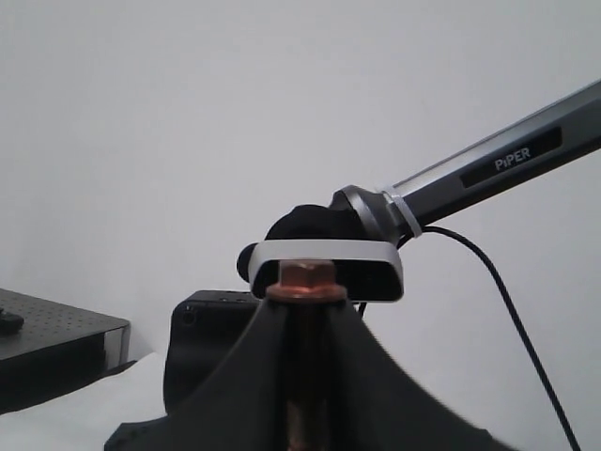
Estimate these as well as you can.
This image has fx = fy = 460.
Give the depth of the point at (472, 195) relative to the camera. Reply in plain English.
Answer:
About 26.7 centimetres.
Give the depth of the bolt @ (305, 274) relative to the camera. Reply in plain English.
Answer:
About 10.8 centimetres.
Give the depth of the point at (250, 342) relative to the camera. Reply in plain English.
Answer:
About 9.2 centimetres.
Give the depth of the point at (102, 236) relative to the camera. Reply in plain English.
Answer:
About 89.5 centimetres.
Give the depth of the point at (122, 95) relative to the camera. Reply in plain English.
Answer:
About 87.4 centimetres.
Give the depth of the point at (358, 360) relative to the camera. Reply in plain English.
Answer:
About 8.5 centimetres.
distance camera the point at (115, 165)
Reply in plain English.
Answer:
Roughly 88.1 centimetres.
